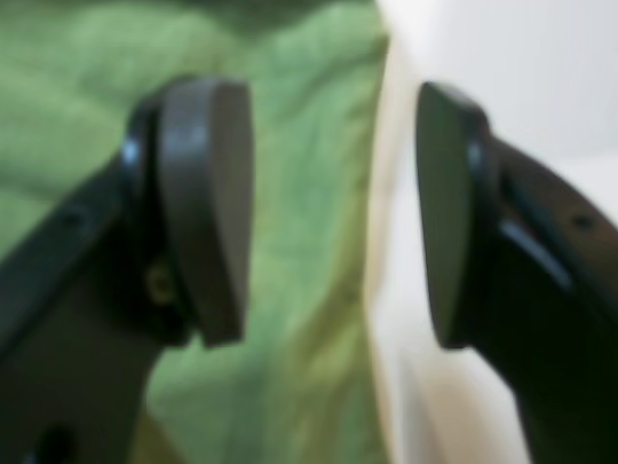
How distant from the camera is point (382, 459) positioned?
0.182 metres

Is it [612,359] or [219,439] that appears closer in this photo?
[612,359]

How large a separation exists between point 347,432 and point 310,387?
0.054 feet

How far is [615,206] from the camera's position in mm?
195

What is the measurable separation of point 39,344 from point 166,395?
0.358ft

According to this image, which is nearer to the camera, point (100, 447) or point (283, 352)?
point (100, 447)

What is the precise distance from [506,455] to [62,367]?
0.486 ft

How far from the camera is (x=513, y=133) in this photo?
0.195m

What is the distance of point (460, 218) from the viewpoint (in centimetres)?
9.1

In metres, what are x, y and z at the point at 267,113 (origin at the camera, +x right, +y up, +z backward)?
(-0.013, 0.034, -0.184)

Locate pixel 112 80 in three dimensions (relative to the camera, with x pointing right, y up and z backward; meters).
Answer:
(-0.056, 0.043, -0.180)

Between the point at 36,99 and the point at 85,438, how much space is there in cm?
12.5

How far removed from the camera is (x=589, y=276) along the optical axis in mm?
69

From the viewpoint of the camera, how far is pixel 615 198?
19.6 centimetres

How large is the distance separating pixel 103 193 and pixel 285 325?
94mm

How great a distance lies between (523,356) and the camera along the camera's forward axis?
3.40 inches

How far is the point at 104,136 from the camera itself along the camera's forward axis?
17.9 centimetres

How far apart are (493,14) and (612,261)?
14.9cm

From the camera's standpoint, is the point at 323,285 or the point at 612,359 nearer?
the point at 612,359

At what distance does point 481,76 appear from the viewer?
19.6cm

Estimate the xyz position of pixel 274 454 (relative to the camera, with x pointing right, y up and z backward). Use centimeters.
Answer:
(-0.9, -5.9, -17.4)
